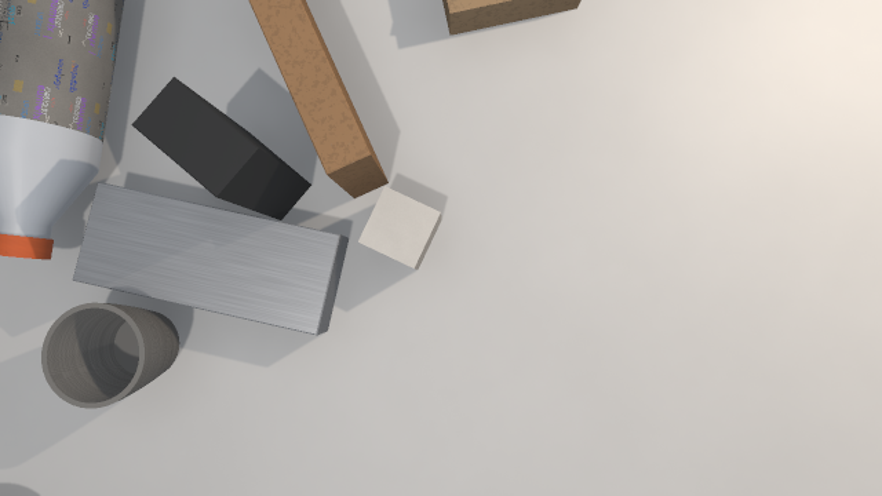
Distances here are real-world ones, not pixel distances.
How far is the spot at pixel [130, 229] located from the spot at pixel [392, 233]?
6.6 inches

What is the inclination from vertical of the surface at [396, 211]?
90 deg

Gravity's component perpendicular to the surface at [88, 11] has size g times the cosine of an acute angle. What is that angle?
65 deg

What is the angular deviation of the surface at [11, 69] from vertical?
82 deg

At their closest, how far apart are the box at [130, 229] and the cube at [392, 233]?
0.5 inches

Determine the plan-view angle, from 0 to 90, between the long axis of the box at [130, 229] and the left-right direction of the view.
12 deg

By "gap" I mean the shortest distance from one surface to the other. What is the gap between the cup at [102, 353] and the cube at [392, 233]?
5.3 inches

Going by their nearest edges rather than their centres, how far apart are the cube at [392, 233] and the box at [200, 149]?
2.1 inches

